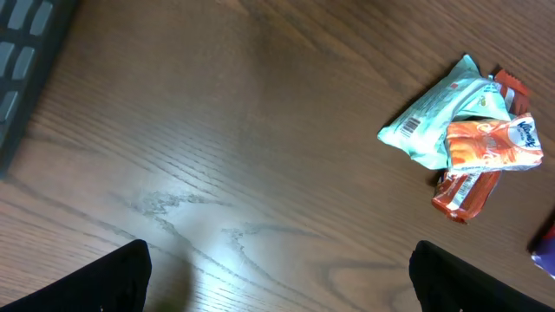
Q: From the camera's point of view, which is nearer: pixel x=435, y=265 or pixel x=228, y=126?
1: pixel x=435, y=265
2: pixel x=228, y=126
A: 1
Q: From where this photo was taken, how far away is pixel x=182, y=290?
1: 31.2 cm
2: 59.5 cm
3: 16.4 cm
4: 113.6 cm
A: 1
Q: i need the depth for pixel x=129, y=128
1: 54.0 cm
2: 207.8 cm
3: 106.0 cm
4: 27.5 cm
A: 4
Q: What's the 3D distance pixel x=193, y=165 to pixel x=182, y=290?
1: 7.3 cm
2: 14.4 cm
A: 2
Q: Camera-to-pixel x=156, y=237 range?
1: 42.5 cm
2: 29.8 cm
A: 2
